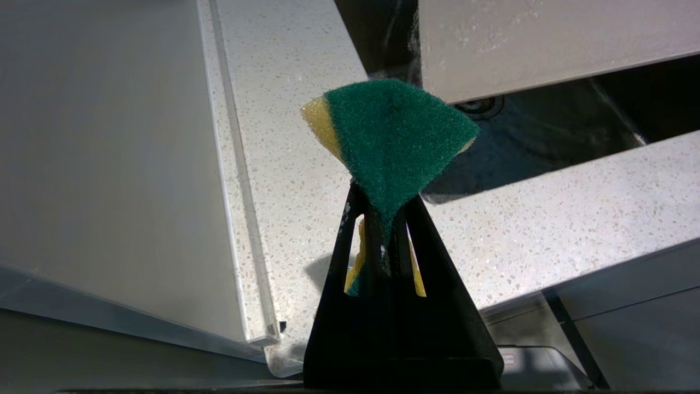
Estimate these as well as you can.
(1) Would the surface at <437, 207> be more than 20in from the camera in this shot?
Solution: No
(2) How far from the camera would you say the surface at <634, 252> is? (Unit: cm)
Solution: The camera is 30.5cm from the surface at <634, 252>.
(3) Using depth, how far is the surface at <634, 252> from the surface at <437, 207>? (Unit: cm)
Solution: Estimated: 17.2cm.
